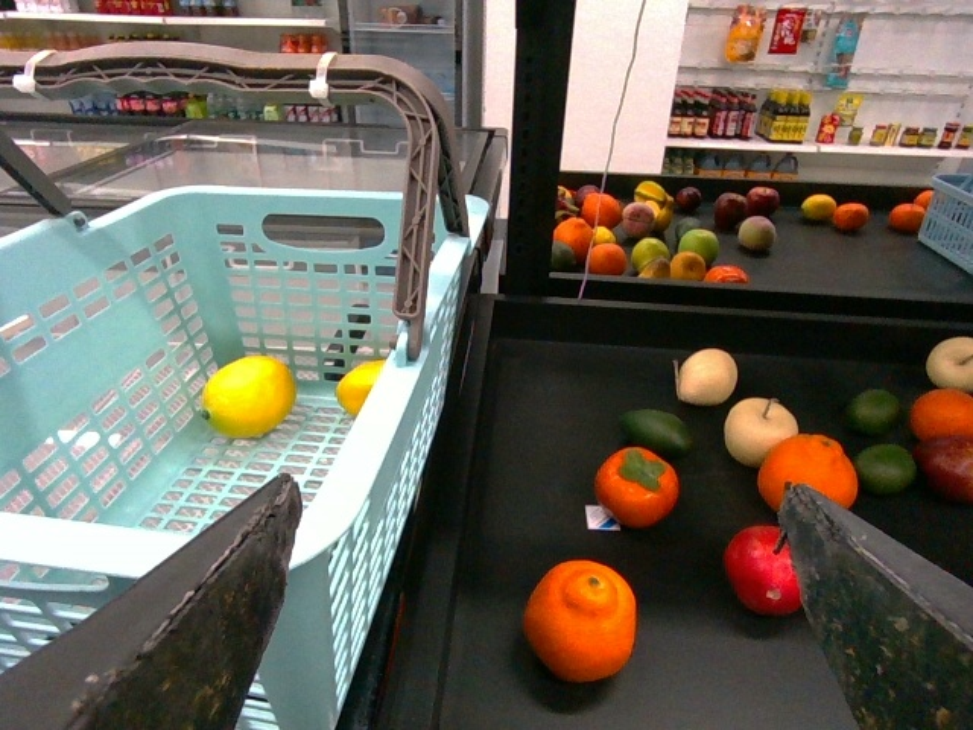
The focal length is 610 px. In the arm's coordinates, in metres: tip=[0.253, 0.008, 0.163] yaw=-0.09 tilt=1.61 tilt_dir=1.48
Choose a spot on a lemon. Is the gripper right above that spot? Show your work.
Lemon: at (247, 396)
Going straight down, the gripper lands: below the picture
Gap right in the picture ≈ -0.195 m
Gap up in the picture ≈ 0.346 m
Picture right, in the arm's axes = (cos(yaw), sin(yaw)) = (cos(-0.09), sin(-0.09)) = (0.996, -0.090)
Picture up, in the arm's axes = (-sin(yaw), cos(yaw)) = (0.090, 0.996)
Move = gap right × picture right + gap up × picture up = -0.195 × (0.996, -0.090) + 0.346 × (0.090, 0.996) = (-0.163, 0.362) m
Goal = tip + move = (0.253, 0.008) + (-0.163, 0.362) = (0.090, 0.370) m
Distance to move = √((-0.163)² + 0.362²) = 0.397 m
Lined up (within 0.02 m)? 0.397 ≥ 0.02, so no
